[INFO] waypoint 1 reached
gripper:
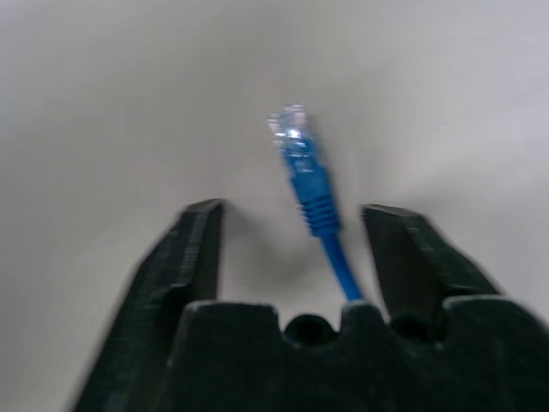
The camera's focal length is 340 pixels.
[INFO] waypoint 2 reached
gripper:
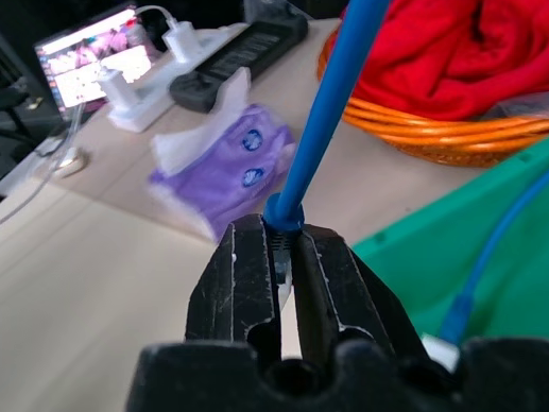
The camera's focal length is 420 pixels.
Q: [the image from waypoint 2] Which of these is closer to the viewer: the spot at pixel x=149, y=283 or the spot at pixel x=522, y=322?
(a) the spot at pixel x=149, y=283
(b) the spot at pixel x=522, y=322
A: b
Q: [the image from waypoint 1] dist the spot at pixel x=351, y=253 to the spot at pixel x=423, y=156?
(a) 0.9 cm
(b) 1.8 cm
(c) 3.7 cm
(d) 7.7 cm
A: c
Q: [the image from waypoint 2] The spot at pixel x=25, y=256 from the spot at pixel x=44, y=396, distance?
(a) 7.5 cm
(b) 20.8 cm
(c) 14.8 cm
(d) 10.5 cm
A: b
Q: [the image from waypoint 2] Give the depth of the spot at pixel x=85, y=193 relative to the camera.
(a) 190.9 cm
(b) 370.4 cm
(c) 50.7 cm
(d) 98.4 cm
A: c
